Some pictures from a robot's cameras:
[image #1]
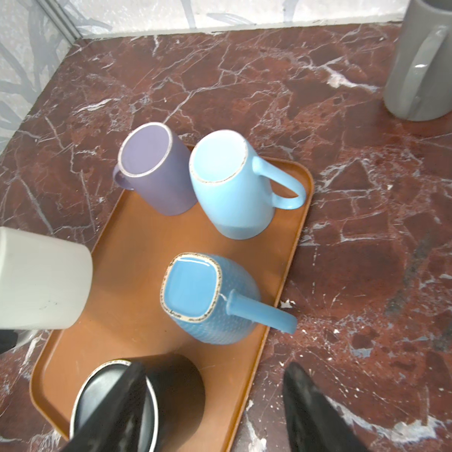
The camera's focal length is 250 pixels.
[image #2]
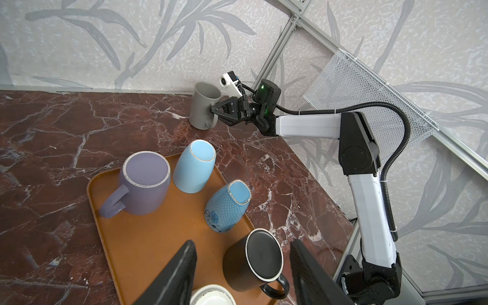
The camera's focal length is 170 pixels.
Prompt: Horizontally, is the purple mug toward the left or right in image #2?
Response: Left

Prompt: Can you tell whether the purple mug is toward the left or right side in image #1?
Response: Left

